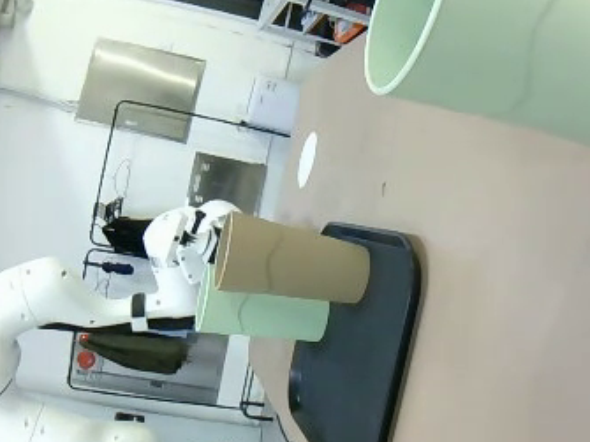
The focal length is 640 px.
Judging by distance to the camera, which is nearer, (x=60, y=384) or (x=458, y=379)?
(x=458, y=379)

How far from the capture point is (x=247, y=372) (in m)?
4.621

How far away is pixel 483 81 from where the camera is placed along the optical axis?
0.249 m

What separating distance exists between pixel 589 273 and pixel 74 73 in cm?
450.5

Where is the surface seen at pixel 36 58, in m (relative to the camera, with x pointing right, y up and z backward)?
(-1.872, 1.200, -4.297)

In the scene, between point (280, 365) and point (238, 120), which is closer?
point (280, 365)

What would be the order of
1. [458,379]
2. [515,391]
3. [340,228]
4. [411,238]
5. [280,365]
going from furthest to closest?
1. [280,365]
2. [340,228]
3. [411,238]
4. [458,379]
5. [515,391]

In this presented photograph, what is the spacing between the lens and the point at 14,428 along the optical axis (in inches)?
39.31

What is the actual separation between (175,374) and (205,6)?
8.877ft

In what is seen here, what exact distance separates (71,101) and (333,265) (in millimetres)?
4110

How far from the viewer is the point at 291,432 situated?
86.7 centimetres

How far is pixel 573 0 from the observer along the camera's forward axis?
24.2 centimetres

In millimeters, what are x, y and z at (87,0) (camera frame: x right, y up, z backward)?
(-1542, 1647, -4401)

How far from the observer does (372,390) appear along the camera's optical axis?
598 mm

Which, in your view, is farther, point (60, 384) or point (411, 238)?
point (60, 384)

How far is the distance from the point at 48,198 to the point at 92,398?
1471 millimetres

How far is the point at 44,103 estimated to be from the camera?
4.289 meters

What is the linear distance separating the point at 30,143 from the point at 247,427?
2591 millimetres

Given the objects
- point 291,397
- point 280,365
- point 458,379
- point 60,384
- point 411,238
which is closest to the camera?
point 458,379

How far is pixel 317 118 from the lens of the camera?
3.572ft

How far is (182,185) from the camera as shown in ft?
14.628

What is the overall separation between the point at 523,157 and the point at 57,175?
4265 mm

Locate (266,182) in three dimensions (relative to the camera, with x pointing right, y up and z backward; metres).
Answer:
(-0.203, 0.279, -4.562)
